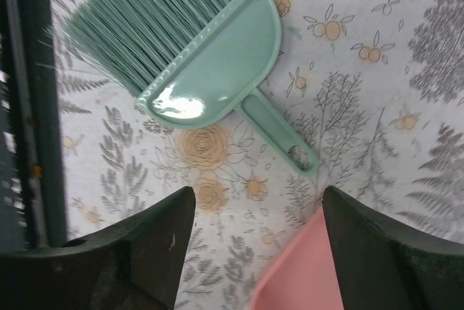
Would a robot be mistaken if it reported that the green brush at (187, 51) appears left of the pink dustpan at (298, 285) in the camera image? no
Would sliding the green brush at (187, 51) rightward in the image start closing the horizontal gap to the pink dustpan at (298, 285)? yes
